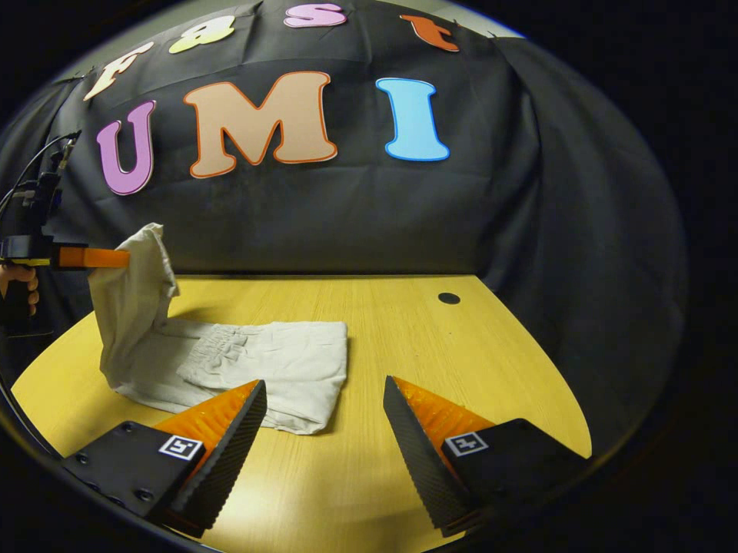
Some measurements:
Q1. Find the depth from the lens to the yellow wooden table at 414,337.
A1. 449 millimetres

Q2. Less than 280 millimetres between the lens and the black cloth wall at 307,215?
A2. no

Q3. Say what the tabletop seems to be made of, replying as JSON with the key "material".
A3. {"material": "wood"}

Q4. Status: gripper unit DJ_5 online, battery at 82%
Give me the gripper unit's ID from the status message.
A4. DJ_5

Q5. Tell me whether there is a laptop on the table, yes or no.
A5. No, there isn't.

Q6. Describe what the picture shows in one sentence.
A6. A pale garment lies partly folded on a yellow wooden table, with one end lifted by a gripper on the left, another gripper's jaws in the foreground, and colourful letters on a black cloth backdrop.

